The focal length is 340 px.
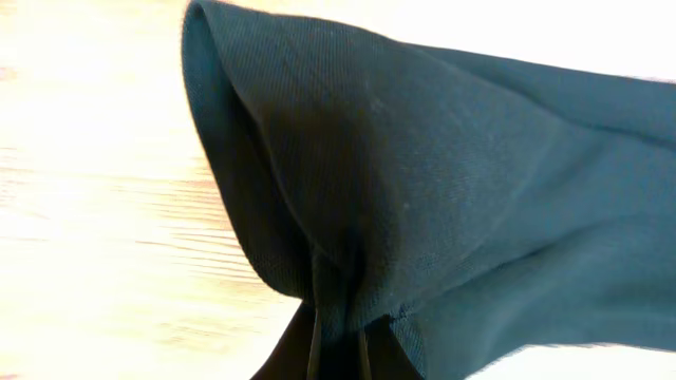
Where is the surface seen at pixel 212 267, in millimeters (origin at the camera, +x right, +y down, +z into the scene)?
(-109, 66, 295)

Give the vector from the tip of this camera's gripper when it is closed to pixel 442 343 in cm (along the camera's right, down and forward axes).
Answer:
(7.5, 7.7, 15.1)

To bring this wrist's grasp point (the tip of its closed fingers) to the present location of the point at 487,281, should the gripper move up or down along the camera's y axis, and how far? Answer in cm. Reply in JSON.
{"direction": "down", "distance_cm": 3.3}

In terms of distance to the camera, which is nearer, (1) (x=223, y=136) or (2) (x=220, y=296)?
(1) (x=223, y=136)

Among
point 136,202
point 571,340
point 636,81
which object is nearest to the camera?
point 636,81

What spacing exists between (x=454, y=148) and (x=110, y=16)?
30.1 centimetres

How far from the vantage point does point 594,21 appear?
0.785 ft

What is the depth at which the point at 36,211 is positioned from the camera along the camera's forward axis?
0.31 meters

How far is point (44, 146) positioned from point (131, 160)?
87 mm

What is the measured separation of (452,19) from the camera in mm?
251

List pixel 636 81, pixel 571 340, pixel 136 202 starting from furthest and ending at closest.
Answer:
pixel 136 202 → pixel 571 340 → pixel 636 81

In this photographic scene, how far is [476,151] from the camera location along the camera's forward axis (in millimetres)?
240

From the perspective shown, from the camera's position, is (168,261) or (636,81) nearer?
(636,81)

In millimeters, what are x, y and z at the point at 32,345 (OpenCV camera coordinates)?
(-295, 149, 328)

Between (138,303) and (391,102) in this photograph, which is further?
(138,303)

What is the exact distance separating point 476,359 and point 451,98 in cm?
19.6

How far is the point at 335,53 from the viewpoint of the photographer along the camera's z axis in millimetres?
247

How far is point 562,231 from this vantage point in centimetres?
25.0

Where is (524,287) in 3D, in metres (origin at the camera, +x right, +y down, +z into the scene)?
(0.136, 0.071, 0.250)

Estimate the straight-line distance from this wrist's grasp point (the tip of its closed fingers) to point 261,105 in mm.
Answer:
173

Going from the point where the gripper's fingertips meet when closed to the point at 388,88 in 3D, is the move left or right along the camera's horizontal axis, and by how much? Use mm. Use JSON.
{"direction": "right", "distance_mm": 36}

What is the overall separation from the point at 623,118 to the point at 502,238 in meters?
0.12

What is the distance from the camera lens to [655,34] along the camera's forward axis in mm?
235

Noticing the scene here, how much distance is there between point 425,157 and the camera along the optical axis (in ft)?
0.79

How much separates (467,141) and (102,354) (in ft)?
1.22

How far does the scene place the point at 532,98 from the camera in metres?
0.25
